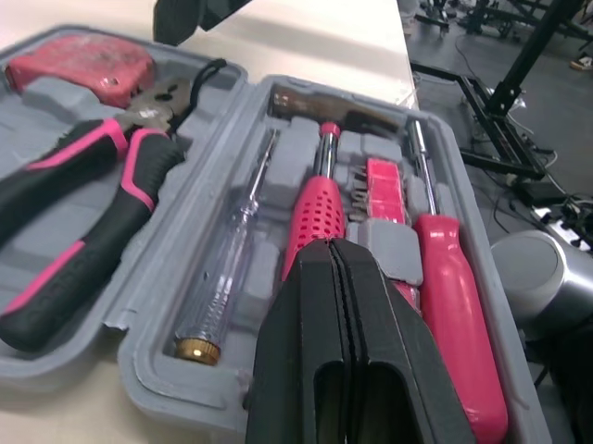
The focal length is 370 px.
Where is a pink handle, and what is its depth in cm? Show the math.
Position in the image: (318, 216)
Edges: (291, 226), (344, 236)
Size in the image = √((344 − 291)² + (236 − 226)²) = 54 px
Real size ≈ 2.1 cm
Distance = focal length × real size ÷ size in the image = 370 × 2.1 ÷ 54 = 14.4 cm
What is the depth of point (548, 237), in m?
0.273
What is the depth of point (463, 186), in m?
0.175
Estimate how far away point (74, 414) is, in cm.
9.5
